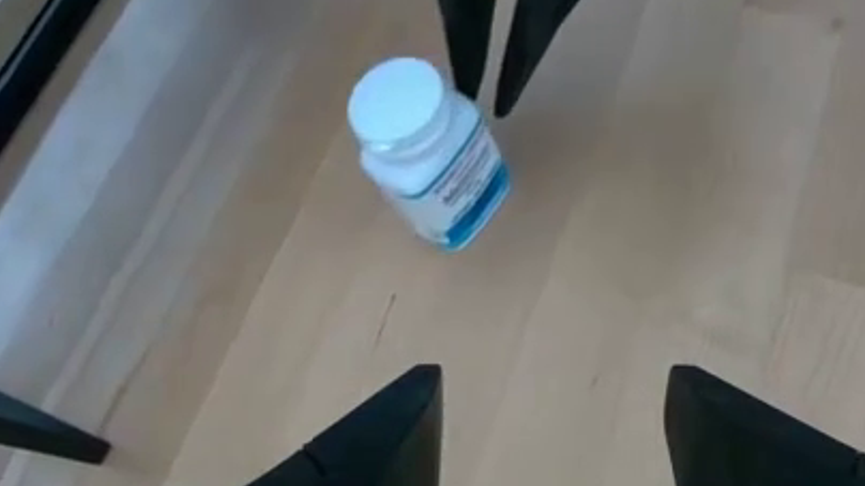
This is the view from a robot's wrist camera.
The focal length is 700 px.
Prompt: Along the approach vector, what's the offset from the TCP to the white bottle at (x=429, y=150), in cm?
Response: Estimated 17.1 cm.

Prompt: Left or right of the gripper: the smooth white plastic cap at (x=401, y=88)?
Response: Left, I think.

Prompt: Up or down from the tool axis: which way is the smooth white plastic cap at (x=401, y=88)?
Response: Shift up.

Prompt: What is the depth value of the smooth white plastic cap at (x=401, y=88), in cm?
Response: It's 26.6 cm away.

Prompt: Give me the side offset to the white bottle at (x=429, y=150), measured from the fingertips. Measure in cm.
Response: Probably 3.4 cm to the left.

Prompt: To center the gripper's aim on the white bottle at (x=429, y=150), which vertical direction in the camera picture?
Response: That's a move up.

